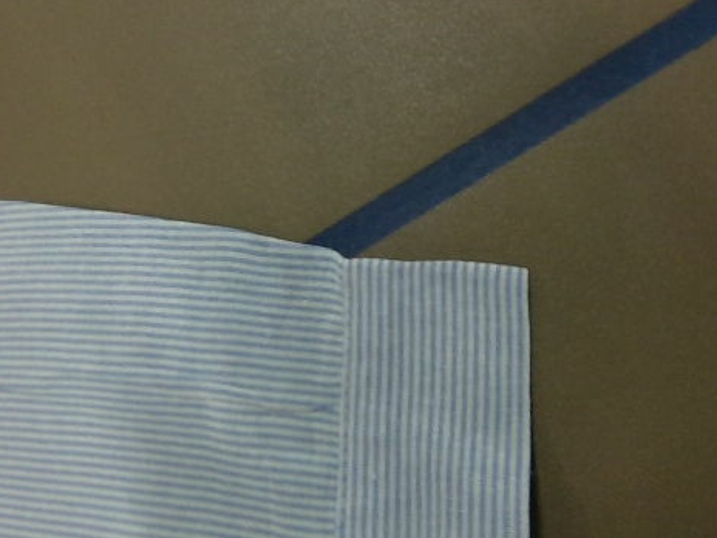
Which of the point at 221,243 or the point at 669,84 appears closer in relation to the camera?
the point at 669,84

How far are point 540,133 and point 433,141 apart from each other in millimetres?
26

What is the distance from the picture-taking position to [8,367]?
203 millimetres

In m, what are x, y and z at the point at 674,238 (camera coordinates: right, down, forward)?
(0.072, -0.007, 0.158)

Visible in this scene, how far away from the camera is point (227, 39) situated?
0.201 meters

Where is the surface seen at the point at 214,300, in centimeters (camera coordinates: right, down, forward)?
(-3.7, 0.8, 18.6)

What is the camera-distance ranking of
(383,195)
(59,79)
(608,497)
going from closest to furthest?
1. (608,497)
2. (383,195)
3. (59,79)

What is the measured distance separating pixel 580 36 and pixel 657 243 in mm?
54

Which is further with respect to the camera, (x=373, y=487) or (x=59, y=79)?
(x=59, y=79)

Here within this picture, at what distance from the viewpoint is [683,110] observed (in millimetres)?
161

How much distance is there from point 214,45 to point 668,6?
120 mm

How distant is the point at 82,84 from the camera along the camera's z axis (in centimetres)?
21.4

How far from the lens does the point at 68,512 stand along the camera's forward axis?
0.628 feet

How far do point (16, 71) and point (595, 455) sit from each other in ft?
0.647

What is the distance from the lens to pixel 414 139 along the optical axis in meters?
0.180

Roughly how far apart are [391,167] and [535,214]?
38mm

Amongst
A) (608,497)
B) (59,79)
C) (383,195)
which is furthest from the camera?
(59,79)

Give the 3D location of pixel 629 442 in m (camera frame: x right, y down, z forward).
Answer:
(0.060, 0.039, 0.156)

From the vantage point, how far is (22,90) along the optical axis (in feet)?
0.723

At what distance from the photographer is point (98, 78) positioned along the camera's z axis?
21.2 centimetres

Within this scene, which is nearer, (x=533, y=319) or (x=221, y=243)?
(x=533, y=319)

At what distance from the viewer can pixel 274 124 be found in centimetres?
19.3

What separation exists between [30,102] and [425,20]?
4.77 inches
